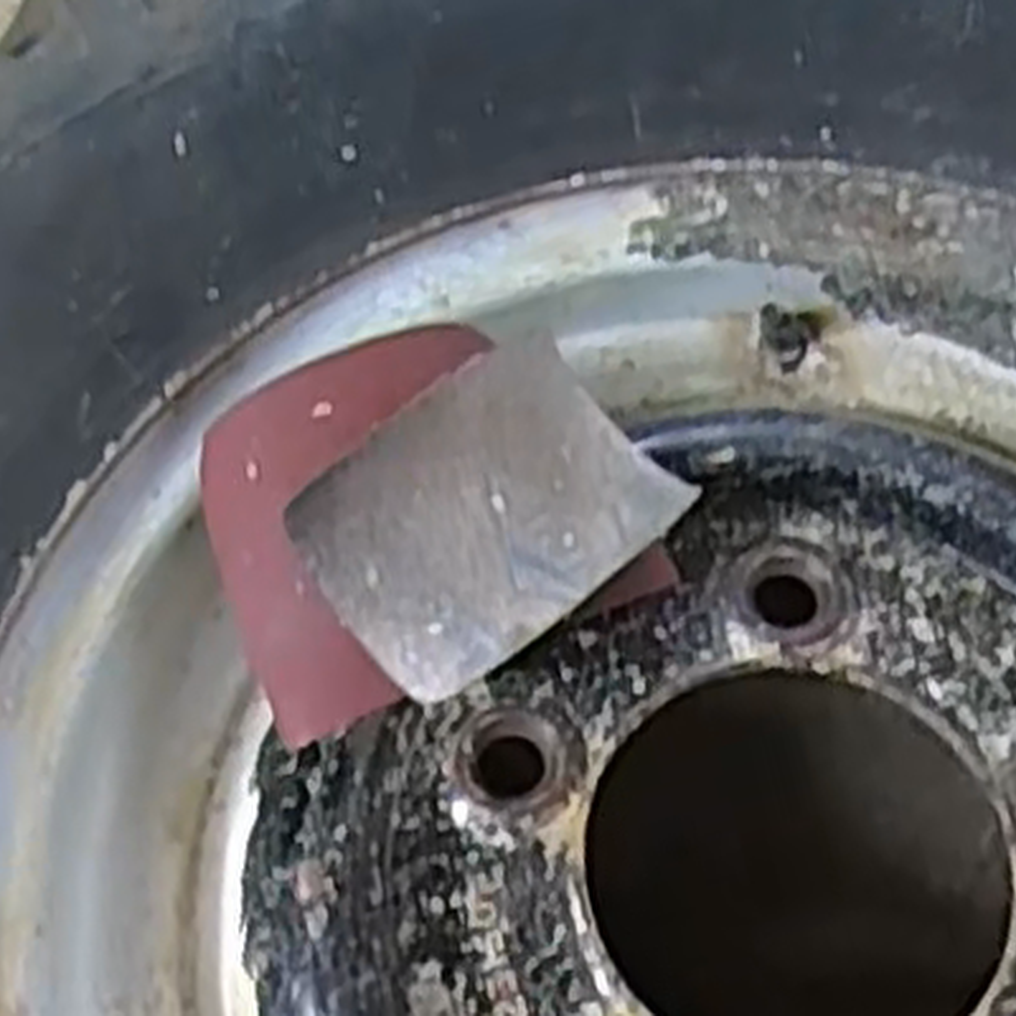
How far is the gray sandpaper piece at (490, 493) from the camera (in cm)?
45.8
